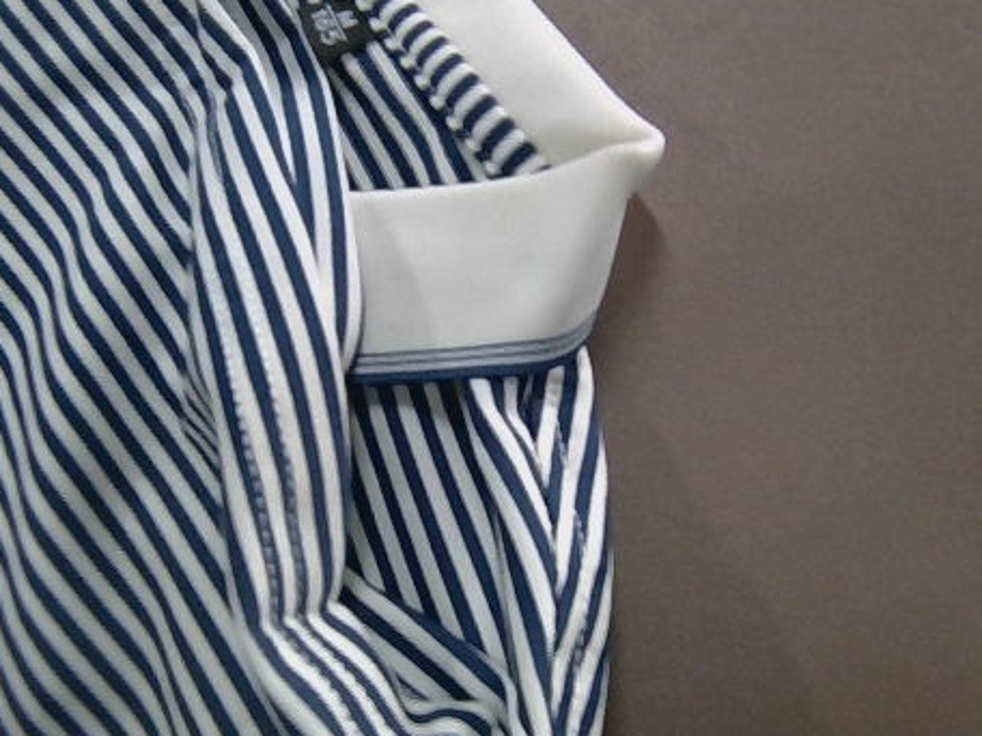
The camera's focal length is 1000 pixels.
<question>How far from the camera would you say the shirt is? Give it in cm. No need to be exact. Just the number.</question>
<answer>21</answer>
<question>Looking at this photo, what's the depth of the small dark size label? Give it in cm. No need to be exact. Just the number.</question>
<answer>22</answer>
